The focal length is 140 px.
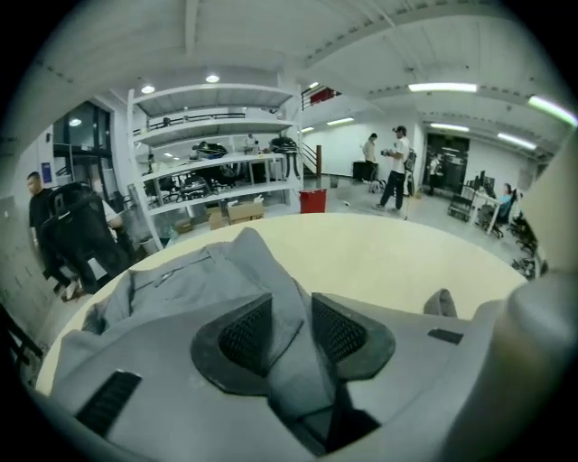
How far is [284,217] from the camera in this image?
39.3 cm

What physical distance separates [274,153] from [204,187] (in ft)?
2.977

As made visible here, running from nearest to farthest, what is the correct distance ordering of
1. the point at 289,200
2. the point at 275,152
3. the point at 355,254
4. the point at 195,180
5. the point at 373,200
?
the point at 355,254 < the point at 195,180 < the point at 275,152 < the point at 289,200 < the point at 373,200

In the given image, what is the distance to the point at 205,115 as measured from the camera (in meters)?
4.536

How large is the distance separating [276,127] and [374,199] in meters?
2.869

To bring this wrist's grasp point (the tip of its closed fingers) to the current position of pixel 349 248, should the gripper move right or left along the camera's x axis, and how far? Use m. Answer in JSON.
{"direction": "right", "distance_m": 0.098}

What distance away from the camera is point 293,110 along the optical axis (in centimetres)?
154.7

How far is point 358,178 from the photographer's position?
4435mm

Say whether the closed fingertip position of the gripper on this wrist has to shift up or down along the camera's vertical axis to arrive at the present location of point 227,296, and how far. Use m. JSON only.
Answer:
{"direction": "down", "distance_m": 0.030}

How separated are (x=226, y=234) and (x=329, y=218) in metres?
0.272

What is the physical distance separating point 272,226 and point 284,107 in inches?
89.07

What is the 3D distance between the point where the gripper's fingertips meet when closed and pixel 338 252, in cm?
14.2

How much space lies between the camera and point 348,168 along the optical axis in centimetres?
498.1

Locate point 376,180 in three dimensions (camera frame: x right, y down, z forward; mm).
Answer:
(2905, -1734, 4131)

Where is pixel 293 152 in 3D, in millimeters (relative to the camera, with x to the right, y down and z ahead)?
(25, -986, 1583)

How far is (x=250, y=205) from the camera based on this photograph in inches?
59.64

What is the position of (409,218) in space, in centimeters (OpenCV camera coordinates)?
(227.3, -21.8, 215.9)

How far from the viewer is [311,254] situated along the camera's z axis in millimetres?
230

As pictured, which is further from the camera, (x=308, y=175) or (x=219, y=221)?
(x=308, y=175)

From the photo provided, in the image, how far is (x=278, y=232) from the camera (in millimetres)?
310

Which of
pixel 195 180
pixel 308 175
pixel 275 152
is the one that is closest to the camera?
pixel 195 180

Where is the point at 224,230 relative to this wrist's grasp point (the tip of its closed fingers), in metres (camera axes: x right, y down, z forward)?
(-0.188, -0.052, 0.231)

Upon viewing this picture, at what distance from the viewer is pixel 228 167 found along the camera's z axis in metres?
2.621

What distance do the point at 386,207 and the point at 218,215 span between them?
3.179 m

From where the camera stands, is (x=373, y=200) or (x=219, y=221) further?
(x=373, y=200)

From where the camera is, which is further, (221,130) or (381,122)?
(381,122)

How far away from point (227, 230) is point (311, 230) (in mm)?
217
